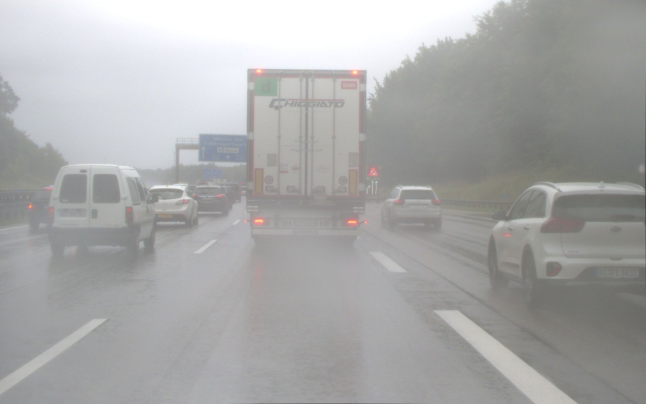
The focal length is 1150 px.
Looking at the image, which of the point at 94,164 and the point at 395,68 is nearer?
the point at 94,164

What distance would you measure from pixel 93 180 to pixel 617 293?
43.1ft

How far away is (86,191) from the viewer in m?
23.1

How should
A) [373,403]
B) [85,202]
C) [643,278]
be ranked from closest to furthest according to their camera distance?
1. [643,278]
2. [85,202]
3. [373,403]

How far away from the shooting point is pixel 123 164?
75.5 ft

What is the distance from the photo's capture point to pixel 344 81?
81.5 feet

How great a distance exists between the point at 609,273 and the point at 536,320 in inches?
36.5

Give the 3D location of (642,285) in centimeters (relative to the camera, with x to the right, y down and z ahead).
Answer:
(348, 95, 1248)

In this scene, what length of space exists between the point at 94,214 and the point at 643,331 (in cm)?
1310

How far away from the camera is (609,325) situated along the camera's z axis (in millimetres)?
12495

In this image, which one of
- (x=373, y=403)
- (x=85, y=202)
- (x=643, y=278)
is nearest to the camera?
(x=643, y=278)

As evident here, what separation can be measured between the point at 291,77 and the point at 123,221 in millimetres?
4876

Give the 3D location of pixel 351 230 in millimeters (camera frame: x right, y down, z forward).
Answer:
(656, 702, 24963)

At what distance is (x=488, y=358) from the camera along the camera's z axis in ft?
34.1

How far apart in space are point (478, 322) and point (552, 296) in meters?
0.86

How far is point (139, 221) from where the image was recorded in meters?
22.9

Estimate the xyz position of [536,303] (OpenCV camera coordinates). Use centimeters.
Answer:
(235, 115, 1254)

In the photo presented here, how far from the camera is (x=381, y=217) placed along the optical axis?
24.9 meters

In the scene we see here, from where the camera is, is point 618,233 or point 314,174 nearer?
point 618,233

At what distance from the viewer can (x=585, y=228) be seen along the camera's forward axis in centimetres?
1264

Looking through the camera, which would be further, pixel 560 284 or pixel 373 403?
pixel 373 403

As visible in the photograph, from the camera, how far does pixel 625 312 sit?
12350 millimetres

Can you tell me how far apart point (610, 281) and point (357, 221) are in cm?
1270
